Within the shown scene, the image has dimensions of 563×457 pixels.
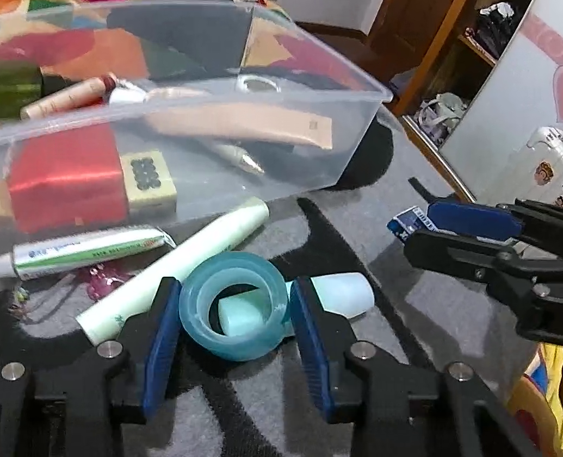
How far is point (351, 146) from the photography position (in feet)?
0.634

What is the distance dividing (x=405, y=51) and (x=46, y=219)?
2353 mm

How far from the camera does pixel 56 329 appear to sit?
0.361ft

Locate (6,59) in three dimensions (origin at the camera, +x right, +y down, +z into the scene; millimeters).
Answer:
(-187, -115, 149)

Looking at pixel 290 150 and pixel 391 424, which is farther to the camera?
pixel 290 150

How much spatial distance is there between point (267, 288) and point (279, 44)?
7.72 inches

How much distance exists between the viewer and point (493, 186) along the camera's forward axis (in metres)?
0.742

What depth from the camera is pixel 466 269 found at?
126mm

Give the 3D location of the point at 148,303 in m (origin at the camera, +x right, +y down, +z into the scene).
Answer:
(-0.050, 0.029, 0.118)

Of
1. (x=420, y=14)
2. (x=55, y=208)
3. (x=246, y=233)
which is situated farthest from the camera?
(x=420, y=14)

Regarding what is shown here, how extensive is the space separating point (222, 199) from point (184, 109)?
65 mm

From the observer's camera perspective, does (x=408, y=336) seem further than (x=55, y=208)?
Yes

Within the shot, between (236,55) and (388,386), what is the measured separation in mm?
282

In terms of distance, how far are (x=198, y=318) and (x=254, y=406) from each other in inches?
1.72

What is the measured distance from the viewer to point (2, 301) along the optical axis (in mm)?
106

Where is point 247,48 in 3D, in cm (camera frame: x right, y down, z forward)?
(-2.7, -15.9, 26.5)

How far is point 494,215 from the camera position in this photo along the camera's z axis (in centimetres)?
16.5

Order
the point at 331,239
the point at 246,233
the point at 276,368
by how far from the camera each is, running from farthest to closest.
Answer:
the point at 331,239 > the point at 246,233 > the point at 276,368

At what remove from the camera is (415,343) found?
6.28 inches

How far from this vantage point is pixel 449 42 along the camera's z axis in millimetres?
1126

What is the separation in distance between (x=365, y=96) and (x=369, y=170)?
3.75 inches

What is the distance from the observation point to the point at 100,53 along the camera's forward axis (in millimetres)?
195

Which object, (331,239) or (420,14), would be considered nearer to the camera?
(331,239)
